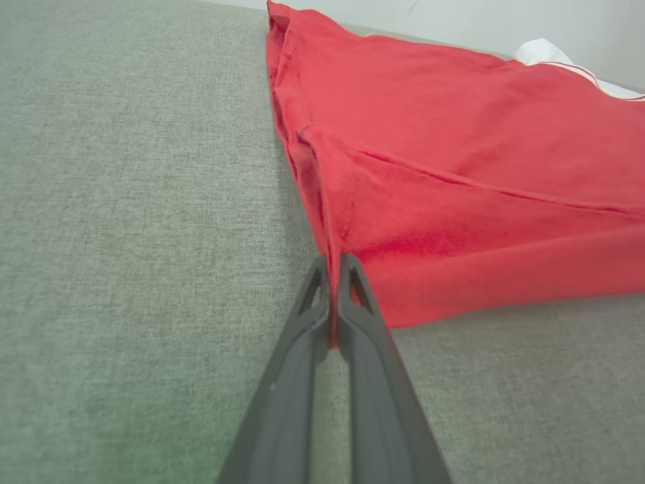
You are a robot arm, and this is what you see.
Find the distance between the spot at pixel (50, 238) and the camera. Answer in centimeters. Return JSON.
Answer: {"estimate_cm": 12.1}
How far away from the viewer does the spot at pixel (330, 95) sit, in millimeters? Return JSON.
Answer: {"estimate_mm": 212}
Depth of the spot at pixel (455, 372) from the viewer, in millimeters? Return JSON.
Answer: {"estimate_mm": 120}
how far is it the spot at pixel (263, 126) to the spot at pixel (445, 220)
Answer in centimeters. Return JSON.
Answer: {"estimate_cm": 10.7}
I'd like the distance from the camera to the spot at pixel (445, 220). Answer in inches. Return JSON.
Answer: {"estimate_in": 6.1}
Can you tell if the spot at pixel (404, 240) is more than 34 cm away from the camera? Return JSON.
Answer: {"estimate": false}
